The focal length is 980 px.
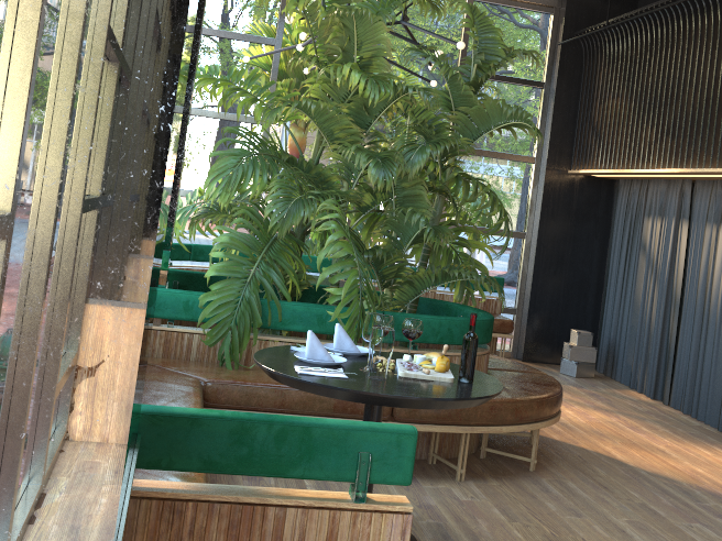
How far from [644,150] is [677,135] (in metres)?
0.61

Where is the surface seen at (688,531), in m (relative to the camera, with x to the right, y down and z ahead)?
(1.69, 1.33, 5.12)

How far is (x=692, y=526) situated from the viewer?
5225 millimetres

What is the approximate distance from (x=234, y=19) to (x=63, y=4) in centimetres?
837

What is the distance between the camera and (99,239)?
1665mm

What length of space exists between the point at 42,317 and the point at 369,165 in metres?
4.06

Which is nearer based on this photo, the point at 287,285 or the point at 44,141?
the point at 44,141

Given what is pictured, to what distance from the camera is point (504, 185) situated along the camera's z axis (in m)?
10.3

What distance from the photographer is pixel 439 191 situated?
6.49 metres

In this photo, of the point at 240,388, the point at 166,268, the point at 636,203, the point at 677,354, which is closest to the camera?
the point at 240,388

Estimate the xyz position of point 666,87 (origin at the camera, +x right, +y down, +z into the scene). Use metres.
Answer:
(2.65, -1.58, 8.27)

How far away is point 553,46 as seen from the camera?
1023cm

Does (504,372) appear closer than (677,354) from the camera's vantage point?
Yes

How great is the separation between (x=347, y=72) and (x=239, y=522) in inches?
138

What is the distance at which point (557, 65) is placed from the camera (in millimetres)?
10118

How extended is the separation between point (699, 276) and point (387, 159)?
3.63m

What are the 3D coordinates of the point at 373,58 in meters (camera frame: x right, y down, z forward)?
(0.08, -1.37, 6.25)

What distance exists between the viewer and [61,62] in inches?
63.9

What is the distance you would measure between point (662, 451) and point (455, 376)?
3.11m

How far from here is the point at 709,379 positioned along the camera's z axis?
806cm

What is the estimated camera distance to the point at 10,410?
1.67 meters

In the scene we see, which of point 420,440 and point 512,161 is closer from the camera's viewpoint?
point 420,440

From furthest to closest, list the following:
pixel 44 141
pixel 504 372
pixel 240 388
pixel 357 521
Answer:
pixel 504 372
pixel 240 388
pixel 357 521
pixel 44 141
